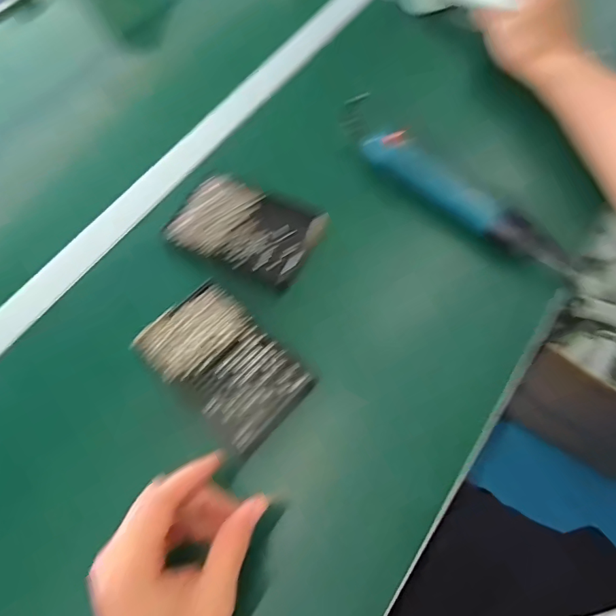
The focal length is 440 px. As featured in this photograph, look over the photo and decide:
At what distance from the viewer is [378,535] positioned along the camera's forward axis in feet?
1.781

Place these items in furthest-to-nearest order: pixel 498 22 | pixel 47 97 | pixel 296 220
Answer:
pixel 47 97, pixel 498 22, pixel 296 220

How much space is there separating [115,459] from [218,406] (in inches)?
6.31

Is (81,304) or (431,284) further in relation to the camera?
(431,284)

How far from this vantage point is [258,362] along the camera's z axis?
1.268ft

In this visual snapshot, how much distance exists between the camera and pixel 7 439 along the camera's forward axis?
38.5 centimetres

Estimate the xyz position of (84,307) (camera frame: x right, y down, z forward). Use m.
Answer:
(-0.235, 0.000, 0.466)

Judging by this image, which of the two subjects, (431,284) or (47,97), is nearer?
(431,284)

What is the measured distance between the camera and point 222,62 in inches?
47.31

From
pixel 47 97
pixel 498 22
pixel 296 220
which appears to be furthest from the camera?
pixel 47 97

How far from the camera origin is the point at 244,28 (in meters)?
1.157

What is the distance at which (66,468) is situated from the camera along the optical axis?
412 mm

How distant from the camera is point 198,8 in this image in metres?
1.115

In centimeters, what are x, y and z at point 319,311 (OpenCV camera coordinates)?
(1.5, 0.5, 59.2)

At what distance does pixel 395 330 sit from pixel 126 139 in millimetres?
995

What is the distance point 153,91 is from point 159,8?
0.191 meters

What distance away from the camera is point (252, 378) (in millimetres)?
381

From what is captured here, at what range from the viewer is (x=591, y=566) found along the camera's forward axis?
46.4 centimetres

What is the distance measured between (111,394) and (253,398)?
18.9 cm

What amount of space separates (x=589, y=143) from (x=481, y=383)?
28.3 centimetres

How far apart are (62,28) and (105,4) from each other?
4.58 inches

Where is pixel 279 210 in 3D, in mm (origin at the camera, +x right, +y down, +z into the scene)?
(-29, -100, 455)

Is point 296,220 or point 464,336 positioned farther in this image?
point 464,336
